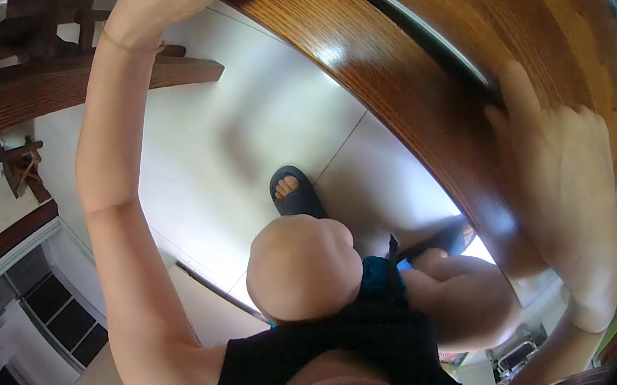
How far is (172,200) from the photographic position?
72.9 centimetres

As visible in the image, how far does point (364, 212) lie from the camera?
0.663 meters

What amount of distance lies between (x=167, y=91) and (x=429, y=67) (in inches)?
26.48

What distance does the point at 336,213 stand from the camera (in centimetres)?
67.0

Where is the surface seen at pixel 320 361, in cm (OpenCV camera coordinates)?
(1.7, 17.2, 21.0)

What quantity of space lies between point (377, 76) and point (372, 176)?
1.690ft

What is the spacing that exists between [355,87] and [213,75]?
0.541m

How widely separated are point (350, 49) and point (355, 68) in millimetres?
12

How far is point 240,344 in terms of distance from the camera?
0.238 m

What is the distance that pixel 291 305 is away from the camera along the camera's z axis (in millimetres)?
234

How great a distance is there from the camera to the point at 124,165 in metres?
0.179

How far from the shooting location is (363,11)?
0.376 feet

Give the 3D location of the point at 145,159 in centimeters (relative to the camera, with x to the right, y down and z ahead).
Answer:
(-52.1, -10.1, 67.1)

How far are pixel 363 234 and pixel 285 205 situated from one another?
231mm

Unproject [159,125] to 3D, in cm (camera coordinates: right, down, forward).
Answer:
(-43.5, -19.6, 61.7)

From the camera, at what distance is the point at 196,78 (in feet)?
1.781

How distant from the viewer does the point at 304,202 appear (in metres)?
0.664
